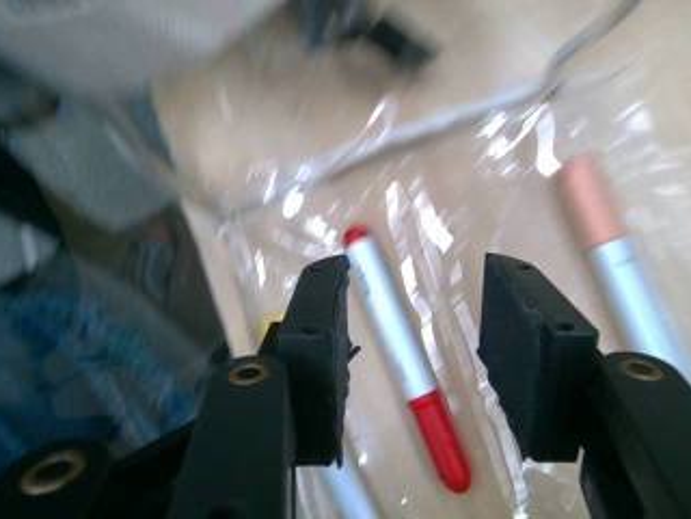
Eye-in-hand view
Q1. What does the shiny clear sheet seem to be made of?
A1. It seems to be made of thin plastic.

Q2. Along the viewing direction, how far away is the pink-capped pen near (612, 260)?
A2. 22 cm

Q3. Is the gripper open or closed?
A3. The gripper is open, with a gap between its fingers.

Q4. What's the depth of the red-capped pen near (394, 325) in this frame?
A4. 23 cm

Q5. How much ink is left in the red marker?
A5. Can't tell from the photo.

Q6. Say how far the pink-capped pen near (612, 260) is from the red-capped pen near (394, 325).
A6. 11 cm

